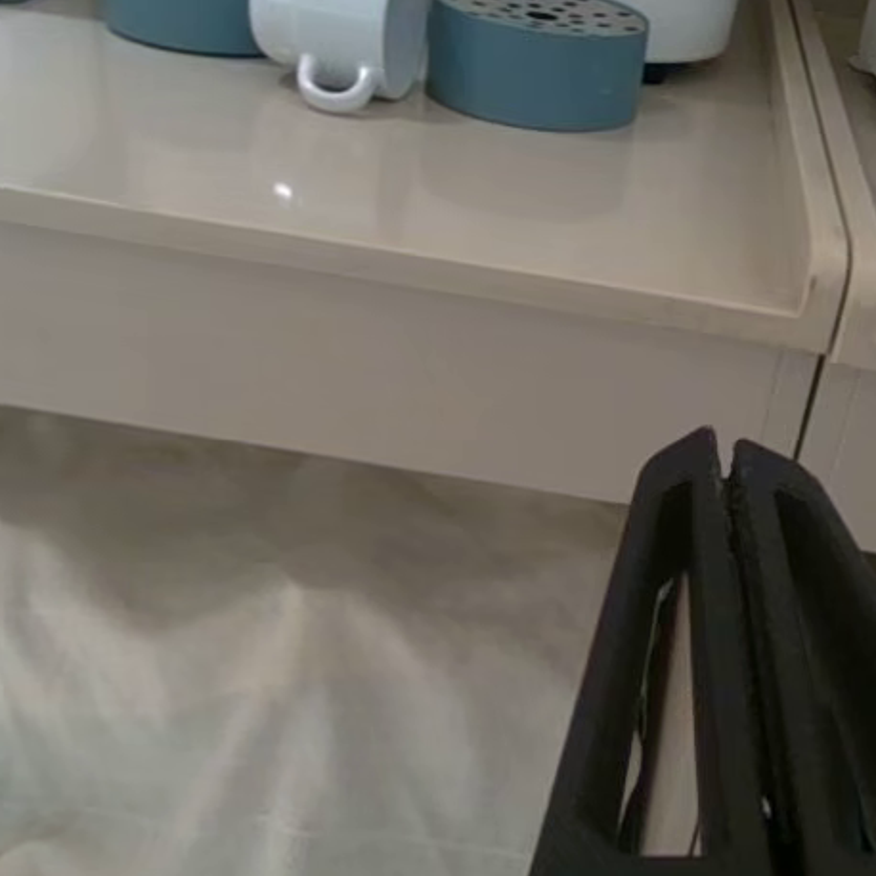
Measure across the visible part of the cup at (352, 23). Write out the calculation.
Physical span: about 8.7 cm
Edges: (250, 19), (426, 27)
Apparent span = sqrt((426 - 250)^2 + (27 - 19)^2) = 176 px
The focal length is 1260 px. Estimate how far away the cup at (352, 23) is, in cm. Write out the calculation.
Depth = focal length * physical span / apparent span = 1260 * 8.7 / 176 = 62.3 cm
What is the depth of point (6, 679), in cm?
75.9
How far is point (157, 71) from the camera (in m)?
0.64
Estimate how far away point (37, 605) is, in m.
0.75
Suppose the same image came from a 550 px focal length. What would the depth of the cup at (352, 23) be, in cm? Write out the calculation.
Depth = focal length * physical span / apparent span = 550 * 8.7 / 176 = 27.2 cm
